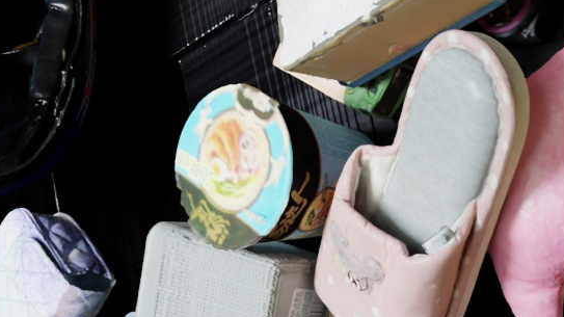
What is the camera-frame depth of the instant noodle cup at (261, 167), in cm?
66.8
